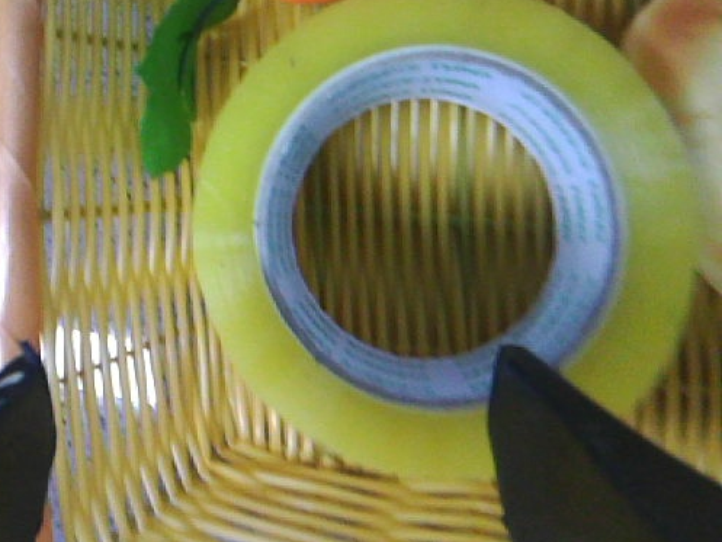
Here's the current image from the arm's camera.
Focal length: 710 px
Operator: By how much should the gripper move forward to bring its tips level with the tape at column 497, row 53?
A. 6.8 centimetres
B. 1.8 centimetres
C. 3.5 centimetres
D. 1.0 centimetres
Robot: A
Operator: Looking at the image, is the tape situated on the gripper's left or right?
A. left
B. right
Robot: B
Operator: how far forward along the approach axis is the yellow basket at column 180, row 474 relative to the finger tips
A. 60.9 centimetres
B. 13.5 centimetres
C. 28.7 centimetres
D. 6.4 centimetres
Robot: D
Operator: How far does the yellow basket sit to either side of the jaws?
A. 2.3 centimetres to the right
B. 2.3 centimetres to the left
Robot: B
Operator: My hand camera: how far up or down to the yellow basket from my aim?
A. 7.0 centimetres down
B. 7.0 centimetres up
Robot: A
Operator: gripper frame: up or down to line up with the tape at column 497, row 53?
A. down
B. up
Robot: B
